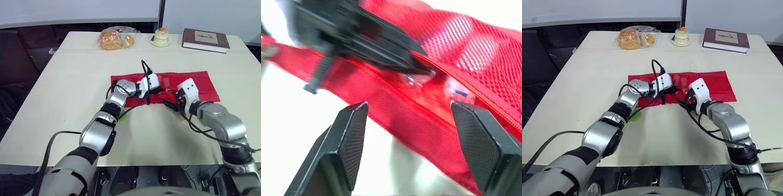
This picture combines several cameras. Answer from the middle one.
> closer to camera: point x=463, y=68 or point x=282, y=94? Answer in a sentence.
Out of point x=463, y=68 and point x=282, y=94, closest to the camera is point x=463, y=68.
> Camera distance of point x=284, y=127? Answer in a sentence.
The range from the camera to point x=284, y=127 is 15.7 centimeters.
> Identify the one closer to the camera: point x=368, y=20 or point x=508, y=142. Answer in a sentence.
In the depth comparison of point x=368, y=20 and point x=508, y=142, the closer one is point x=508, y=142.
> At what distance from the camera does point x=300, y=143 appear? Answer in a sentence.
The photo places point x=300, y=143 at a depth of 14.7 centimeters.
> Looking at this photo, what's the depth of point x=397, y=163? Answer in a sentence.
Point x=397, y=163 lies at roughly 13.5 centimeters from the camera.
